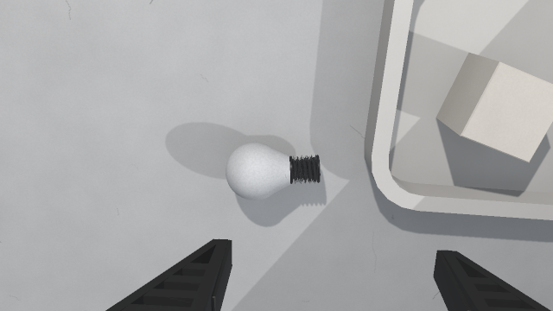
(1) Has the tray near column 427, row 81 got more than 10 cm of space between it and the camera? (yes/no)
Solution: yes
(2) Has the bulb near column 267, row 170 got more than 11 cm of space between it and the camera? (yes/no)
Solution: yes
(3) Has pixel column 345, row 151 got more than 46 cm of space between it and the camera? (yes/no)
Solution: no
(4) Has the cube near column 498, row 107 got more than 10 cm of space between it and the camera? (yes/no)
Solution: yes
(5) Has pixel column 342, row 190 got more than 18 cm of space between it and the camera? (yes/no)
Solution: yes
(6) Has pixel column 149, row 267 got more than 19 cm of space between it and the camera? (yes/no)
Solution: yes
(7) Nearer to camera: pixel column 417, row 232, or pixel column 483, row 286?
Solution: pixel column 483, row 286
